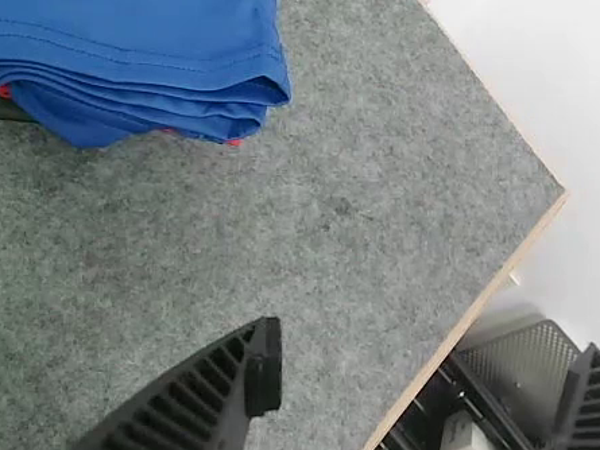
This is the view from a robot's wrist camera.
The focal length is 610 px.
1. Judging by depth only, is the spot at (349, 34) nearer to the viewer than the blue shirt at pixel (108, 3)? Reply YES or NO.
NO.
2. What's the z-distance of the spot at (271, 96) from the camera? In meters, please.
0.286 m.
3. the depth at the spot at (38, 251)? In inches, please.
10.8 in.
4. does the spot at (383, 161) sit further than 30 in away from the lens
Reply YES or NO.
NO.
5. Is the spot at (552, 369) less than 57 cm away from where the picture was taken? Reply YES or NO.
NO.
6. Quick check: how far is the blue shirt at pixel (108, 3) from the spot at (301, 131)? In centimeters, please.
13.7 cm.
